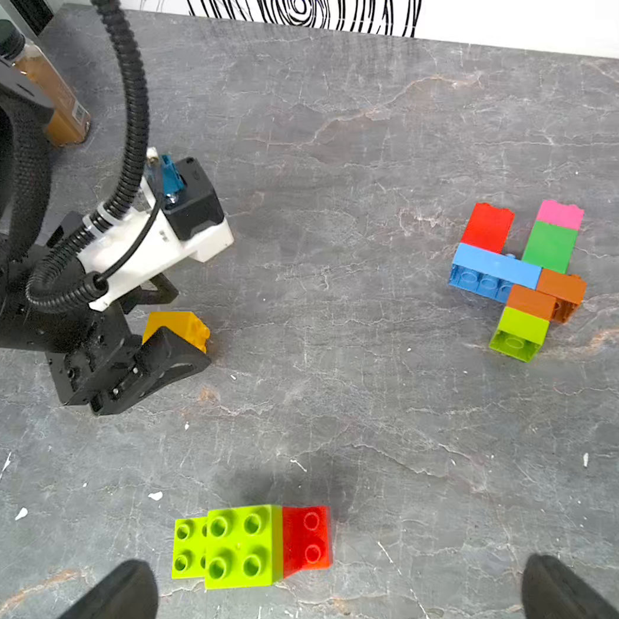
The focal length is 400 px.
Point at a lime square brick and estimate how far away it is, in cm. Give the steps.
Pixel: (245, 531)
Edge pixels: (206, 548), (282, 545)
Span in the image = sqrt((282 - 206)**2 + (548 - 545)**2) = 76 px
Real span ~ 4.3 cm
Depth = focal length * real span / span in the image = 400 * 4.3 / 76 = 22.6 cm
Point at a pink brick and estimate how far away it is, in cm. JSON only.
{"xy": [559, 214], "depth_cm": 31.2}
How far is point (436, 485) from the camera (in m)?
0.29
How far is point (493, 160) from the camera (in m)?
0.38
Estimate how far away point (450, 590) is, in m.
0.26
